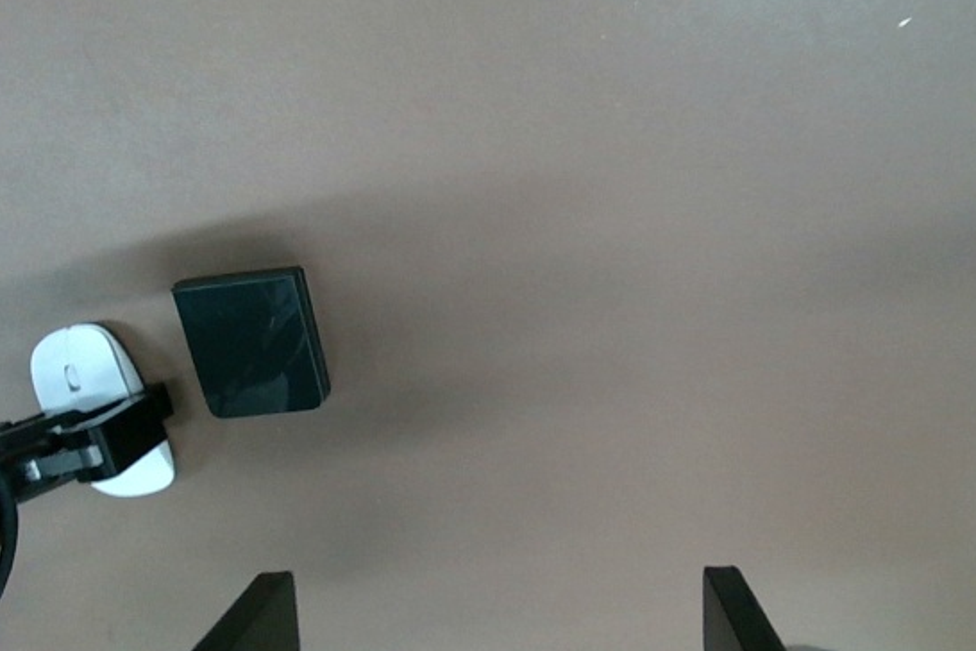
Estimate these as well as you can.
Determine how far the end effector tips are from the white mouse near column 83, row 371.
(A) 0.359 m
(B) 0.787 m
A
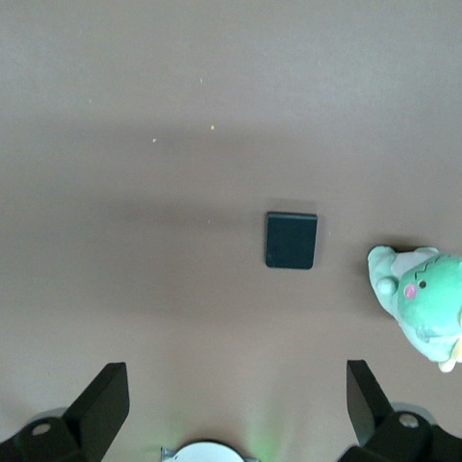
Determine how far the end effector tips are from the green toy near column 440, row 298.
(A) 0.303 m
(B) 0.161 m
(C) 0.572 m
A
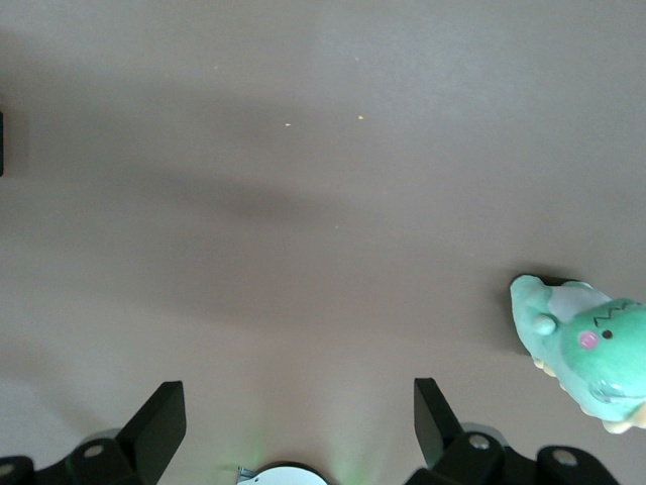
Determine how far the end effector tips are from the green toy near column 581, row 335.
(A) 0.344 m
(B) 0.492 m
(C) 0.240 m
A
